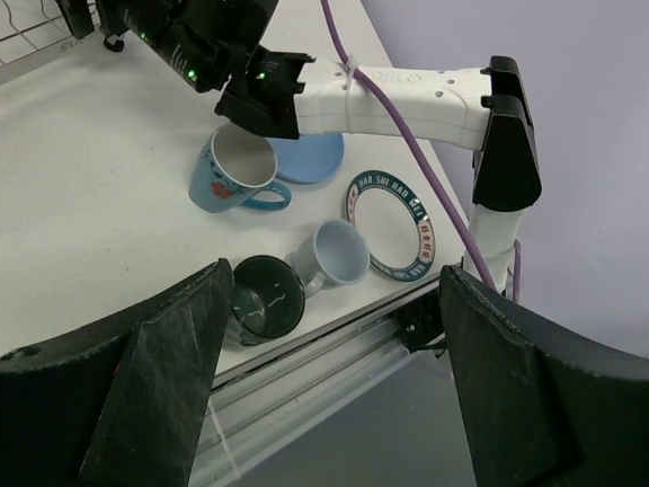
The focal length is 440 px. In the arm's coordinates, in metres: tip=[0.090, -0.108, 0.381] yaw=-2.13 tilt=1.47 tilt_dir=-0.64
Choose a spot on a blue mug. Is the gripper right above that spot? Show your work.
Blue mug: pixel (237, 166)
Going straight down, the gripper lands at: (88, 405)
Offset right in the picture ≈ 0.069 m
Offset up in the picture ≈ 0.267 m
Picture right, in the arm's axes = (cos(yaw), sin(yaw)) = (cos(-2.13), sin(-2.13)) = (-0.531, -0.848)
Picture up, in the arm's axes = (-sin(yaw), cos(yaw)) = (0.848, -0.531)
Move = offset right * picture right + offset up * picture up = 0.069 * (-0.531, -0.848) + 0.267 * (0.848, -0.531) = (0.190, -0.200) m
Target = tip + move = (0.090, -0.108) + (0.190, -0.200) = (0.280, -0.308) m
Distance to move = sqrt(0.190^2 + (-0.200)^2) = 0.276 m
Lined up (within 0.02 m)? 0.276 >= 0.02, so no
